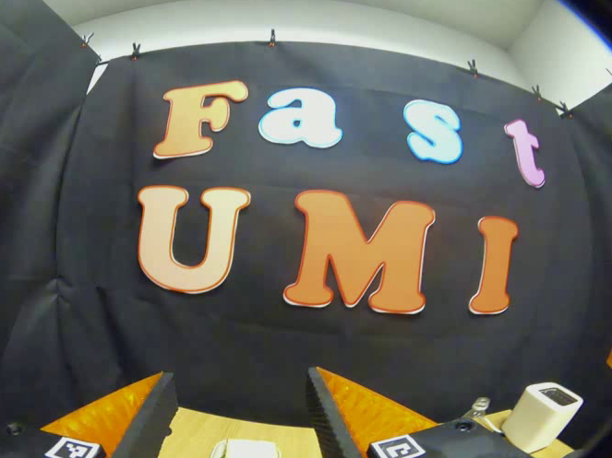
### What's nearer the camera in this picture, the point at 433,320 or the point at 394,419?
The point at 394,419.

### So how far away from us is the point at 471,265 in this picture?
66.6 cm.

### Please tell me the depth of the point at 280,378 as seen from the camera.
64.9 cm.

### Give the depth of the point at 227,379 relative to the camera.
64.5 cm.

### At what distance from the camera does the point at 276,377 appear?
64.9 cm.

### Give me the range from the camera to the point at 128,260.
68.9 cm.

